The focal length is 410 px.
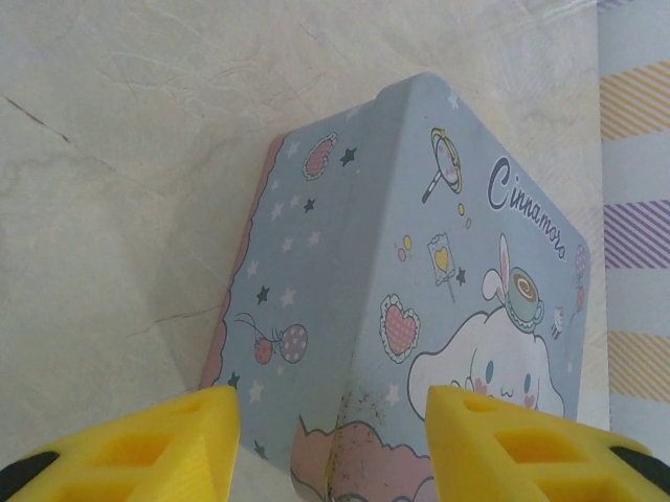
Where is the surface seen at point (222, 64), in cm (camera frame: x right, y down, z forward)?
(-4.1, -7.3, 15.9)

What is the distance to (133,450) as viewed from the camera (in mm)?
71

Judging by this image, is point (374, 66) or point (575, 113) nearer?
point (374, 66)

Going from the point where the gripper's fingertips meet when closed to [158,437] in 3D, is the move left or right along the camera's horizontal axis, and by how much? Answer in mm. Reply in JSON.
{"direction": "left", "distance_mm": 30}

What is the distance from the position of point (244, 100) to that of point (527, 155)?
283 mm

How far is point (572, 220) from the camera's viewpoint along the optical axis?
0.434 m

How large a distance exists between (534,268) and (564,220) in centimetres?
4.3

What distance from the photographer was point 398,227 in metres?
0.112

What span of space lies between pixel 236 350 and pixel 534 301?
122 mm

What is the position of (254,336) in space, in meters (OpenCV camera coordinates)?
(-0.024, 0.027, 0.134)

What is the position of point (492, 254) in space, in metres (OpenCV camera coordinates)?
(0.059, 0.001, 0.147)

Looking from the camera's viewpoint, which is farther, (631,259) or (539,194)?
(631,259)

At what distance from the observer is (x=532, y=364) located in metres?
0.170

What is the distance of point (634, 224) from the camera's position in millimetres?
544

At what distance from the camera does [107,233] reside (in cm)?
13.1

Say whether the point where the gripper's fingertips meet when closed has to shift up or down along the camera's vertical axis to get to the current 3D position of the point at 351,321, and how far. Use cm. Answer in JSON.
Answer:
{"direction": "up", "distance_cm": 1.8}

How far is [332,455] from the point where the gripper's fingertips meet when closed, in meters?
0.012

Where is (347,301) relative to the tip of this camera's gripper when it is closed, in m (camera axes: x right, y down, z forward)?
(0.004, -0.022, 0.016)

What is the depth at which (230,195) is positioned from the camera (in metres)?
0.161

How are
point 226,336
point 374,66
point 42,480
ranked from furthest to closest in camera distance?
point 374,66 > point 226,336 > point 42,480

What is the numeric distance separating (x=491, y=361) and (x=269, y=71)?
145mm

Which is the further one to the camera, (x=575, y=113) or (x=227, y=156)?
(x=575, y=113)

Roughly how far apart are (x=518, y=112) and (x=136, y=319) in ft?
1.109

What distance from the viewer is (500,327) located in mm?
151

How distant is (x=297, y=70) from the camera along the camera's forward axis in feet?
0.605

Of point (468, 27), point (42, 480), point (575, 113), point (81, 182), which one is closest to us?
point (42, 480)

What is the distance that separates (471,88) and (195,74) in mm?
212
